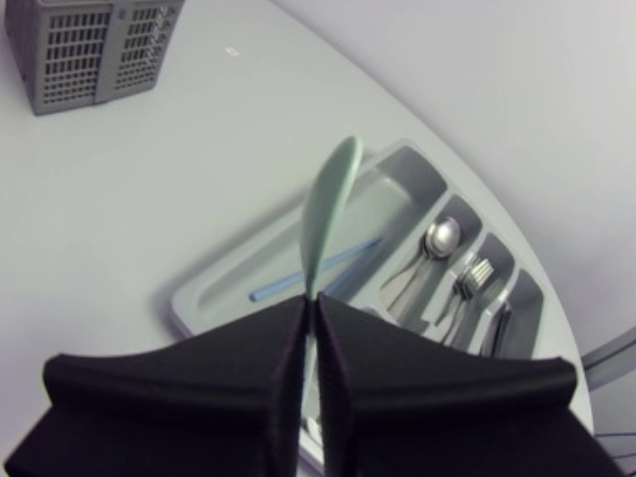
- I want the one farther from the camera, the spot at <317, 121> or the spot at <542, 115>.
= spot at <542, 115>
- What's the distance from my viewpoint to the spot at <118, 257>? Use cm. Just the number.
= 25.2
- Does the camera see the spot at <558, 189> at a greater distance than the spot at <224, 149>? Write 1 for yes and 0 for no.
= 1
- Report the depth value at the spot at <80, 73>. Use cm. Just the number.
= 26.1
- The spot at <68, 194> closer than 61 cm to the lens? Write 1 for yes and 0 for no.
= 1
